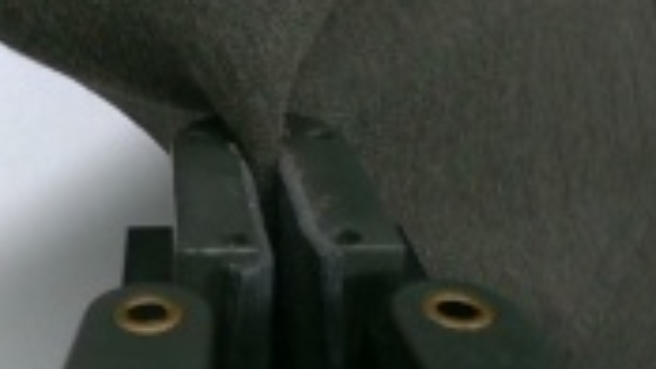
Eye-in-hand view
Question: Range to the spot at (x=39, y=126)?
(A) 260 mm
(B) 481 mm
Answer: (A) 260 mm

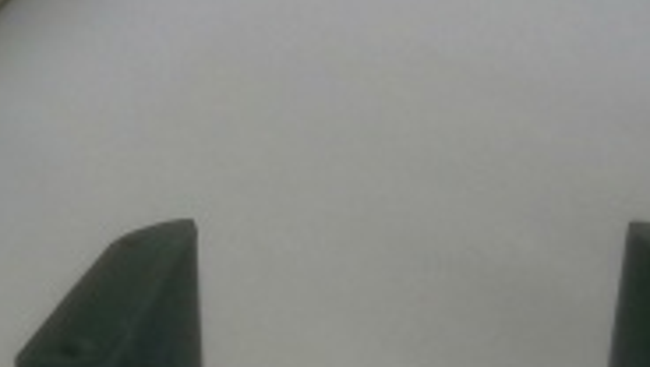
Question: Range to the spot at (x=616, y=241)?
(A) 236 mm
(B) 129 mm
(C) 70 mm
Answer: (A) 236 mm

